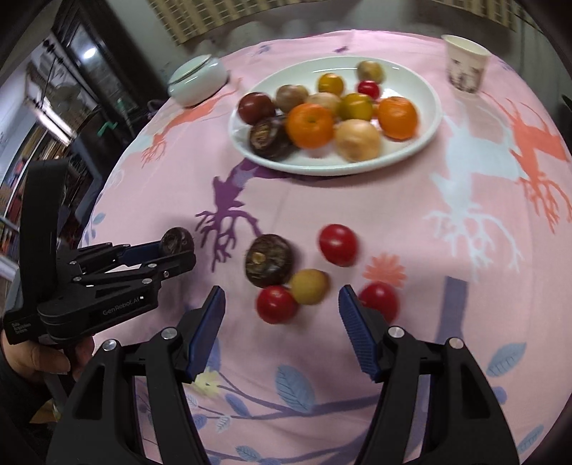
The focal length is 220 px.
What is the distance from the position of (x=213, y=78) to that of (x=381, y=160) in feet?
1.324

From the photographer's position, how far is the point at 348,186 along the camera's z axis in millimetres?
192

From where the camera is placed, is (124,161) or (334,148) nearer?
(334,148)

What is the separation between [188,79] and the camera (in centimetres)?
33.8

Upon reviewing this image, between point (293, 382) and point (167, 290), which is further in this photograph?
point (167, 290)

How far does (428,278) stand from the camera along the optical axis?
5.47 inches

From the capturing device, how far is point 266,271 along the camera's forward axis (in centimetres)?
16.3

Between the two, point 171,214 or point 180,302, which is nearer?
point 180,302

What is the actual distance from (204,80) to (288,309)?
0.451m

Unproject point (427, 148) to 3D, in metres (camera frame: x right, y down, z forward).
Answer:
(0.149, -0.088, 0.179)

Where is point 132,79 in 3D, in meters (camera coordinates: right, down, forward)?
(-0.918, -0.936, 0.847)

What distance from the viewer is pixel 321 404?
0.415 feet

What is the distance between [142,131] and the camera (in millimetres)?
429

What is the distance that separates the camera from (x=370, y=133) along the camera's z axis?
0.167m

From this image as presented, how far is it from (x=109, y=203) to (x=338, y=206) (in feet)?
1.427

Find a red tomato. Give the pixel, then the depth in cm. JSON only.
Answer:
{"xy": [277, 304], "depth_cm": 14.8}

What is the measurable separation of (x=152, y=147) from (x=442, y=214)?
0.487m

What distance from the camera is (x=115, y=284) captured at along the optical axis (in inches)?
4.14
